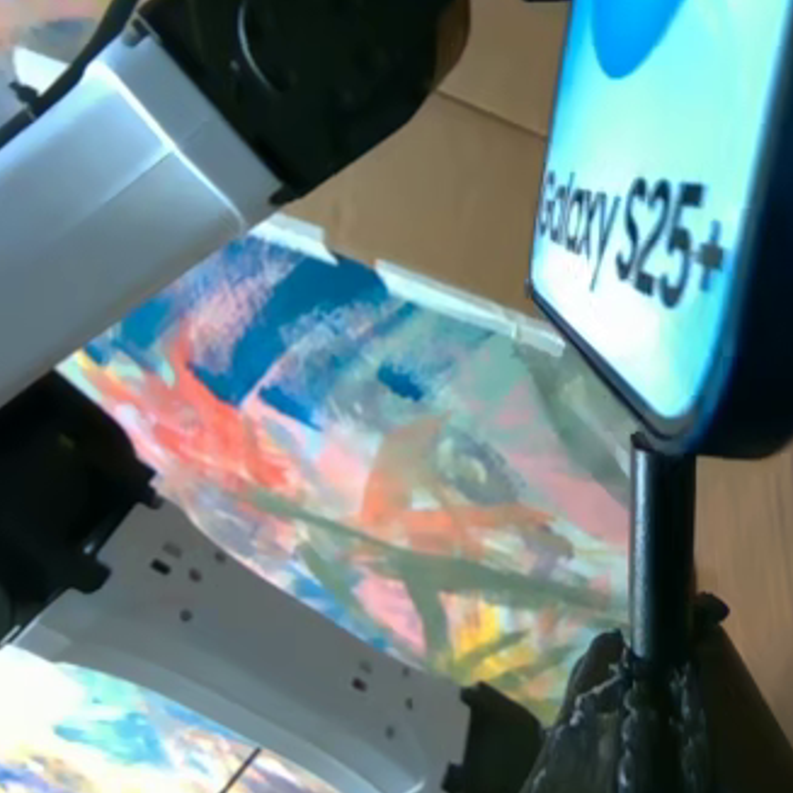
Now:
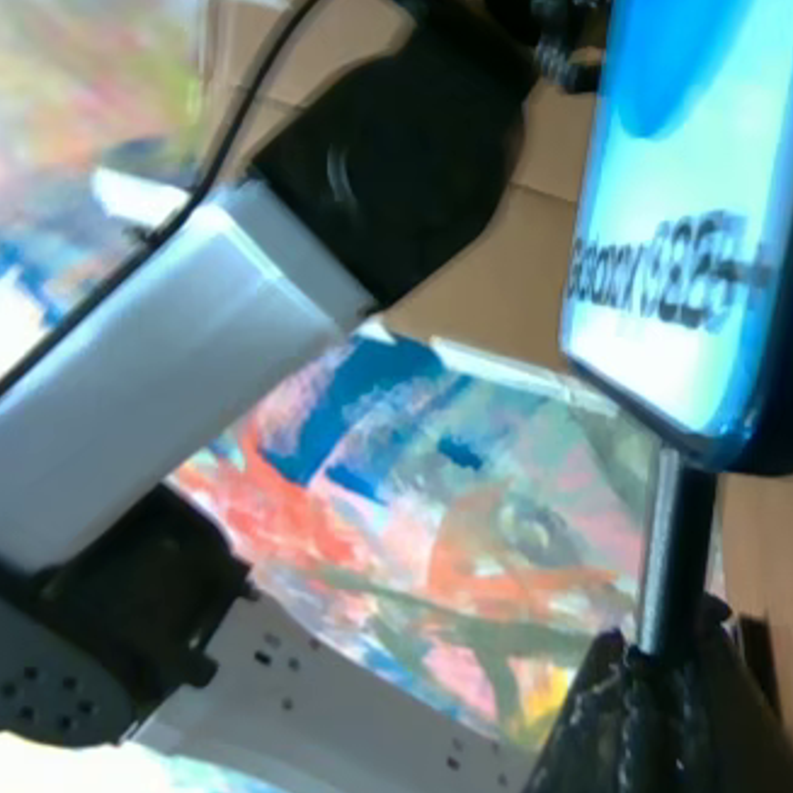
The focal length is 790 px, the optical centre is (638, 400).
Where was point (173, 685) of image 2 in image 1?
[59, 588]
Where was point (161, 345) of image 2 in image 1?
[46, 213]
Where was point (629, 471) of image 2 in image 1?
[572, 413]
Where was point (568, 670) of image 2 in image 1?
[498, 608]
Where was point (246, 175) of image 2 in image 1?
[138, 31]
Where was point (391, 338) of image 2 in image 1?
[333, 258]
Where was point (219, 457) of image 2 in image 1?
[146, 370]
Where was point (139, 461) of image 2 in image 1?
[24, 345]
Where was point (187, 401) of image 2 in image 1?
[77, 278]
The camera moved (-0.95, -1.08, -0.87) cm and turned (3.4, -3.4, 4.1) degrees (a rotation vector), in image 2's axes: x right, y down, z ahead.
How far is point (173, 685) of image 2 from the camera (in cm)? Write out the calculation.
Match in image 1: (59, 588)
Lens distortion: small
Corrected for the turn = (59, 588) rotated by (-3.4, 3.4, -4.1) degrees = (135, 668)
Disparity in x = 135 - 173 = -38 px
Pixels from centre = 135 - 638 = -503 px
Depth = (focal length * move right - pixels from centre * move ahead) / disparity = (790 * (-0.95) - (-503) * (-0.87)) / (-38) = (-750.5 - 437.61) / (-38) = -1188.11 / (-38) = 31.3 cm
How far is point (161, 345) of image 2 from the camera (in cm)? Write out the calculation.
Match in image 1: (46, 213)
Lens distortion: too large to triangulate
Depth: about 23.7 cm
